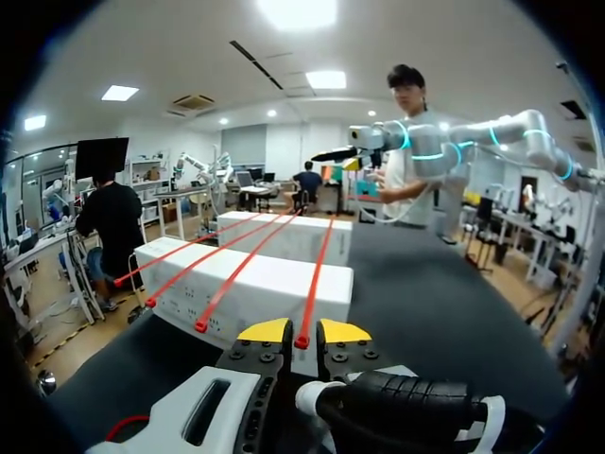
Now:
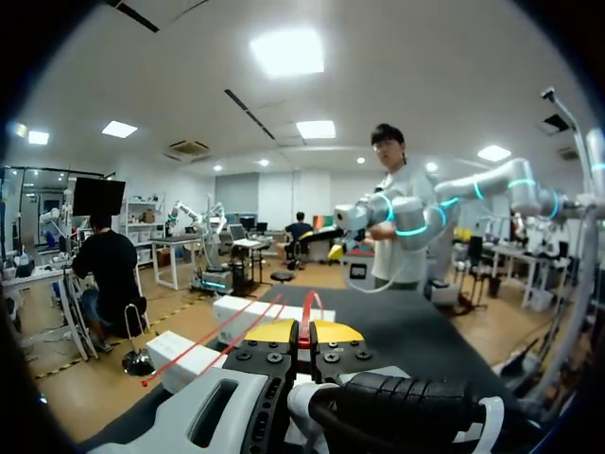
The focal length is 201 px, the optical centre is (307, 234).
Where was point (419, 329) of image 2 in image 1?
[437, 262]
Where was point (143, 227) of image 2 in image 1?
[148, 185]
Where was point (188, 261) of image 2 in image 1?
[195, 214]
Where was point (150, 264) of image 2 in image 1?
[156, 221]
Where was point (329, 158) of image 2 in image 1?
[339, 109]
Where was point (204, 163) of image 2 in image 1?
[210, 117]
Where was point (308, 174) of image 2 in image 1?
[317, 125]
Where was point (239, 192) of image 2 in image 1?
[246, 144]
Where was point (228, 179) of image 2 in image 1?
[234, 132]
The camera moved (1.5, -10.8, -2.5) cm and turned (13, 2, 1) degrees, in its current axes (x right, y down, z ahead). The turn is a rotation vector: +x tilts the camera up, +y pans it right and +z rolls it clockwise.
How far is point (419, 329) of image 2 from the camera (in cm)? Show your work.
Same point in image 1: (437, 262)
Lens distortion: too large to triangulate
Depth by eye ≈ 48.5 cm
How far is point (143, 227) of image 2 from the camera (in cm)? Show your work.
Same point in image 1: (148, 185)
Lens distortion: too large to triangulate
Depth by eye ≈ 338.3 cm
